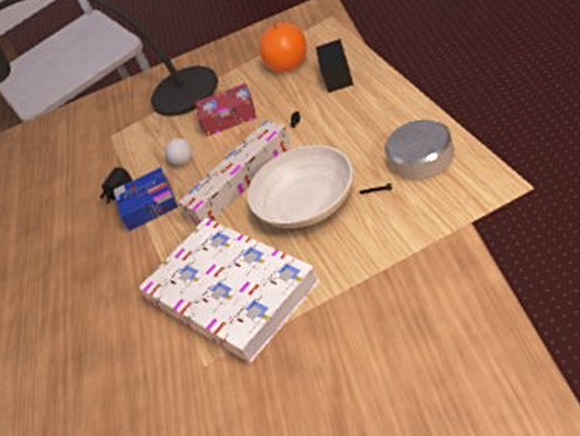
Operator: What's the range from the camera to the box near (145, 199)? A rough figure will do. Answer in a sentence.
Robot: The box near (145, 199) appears at a camera distance of 109 centimetres.
Operator: What's the range from the camera to the surface at (213, 211)? A rough figure will do. Answer in a sentence.
Robot: The surface at (213, 211) appears at a camera distance of 106 centimetres.
Operator: What's the range from the camera to the book near (230, 287)? A rough figure will do. Answer in a sentence.
Robot: The book near (230, 287) appears at a camera distance of 93 centimetres.
Operator: What's the range from the camera to the surface at (234, 77)? A rough figure will do. Answer in a sentence.
Robot: The surface at (234, 77) appears at a camera distance of 130 centimetres.
Operator: What's the range from the camera to the bowl near (300, 187)? A rough figure will do. Answer in a sentence.
Robot: The bowl near (300, 187) appears at a camera distance of 105 centimetres.
